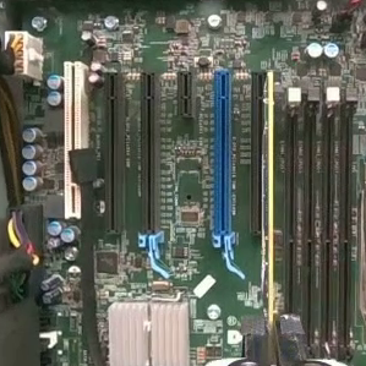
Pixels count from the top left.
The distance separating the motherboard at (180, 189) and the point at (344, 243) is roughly 3.8 inches.
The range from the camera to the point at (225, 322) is 10.9 inches.
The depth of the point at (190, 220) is 10.9 inches.
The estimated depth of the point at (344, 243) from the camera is 10.4 inches.
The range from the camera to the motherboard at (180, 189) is 10.9 inches.
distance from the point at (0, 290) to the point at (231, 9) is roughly 7.7 inches
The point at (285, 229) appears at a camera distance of 10.6 inches.
